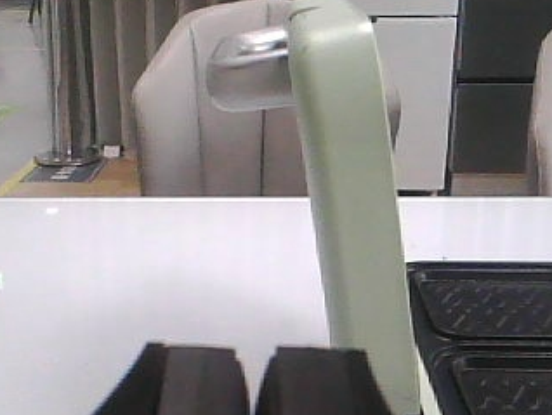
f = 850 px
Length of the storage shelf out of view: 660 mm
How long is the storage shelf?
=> 660 mm
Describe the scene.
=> A pale green object with a shiny metallic piece near its top stands upright over a glossy white table, with dark gripper fingers at the bottom edge. A black item with textured panels is on the right. Behind the table are beige chairs, a curtain and some cabinets.
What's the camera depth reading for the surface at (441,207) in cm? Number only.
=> 90.5
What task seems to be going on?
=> The gripper seems to be approaching or handling the pale green object at the table.
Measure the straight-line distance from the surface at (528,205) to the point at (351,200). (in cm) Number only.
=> 63.9
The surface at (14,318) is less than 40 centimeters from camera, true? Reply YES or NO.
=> NO.
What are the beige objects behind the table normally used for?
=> They are chairs, normally used for sitting.
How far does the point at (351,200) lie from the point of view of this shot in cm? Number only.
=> 32.0
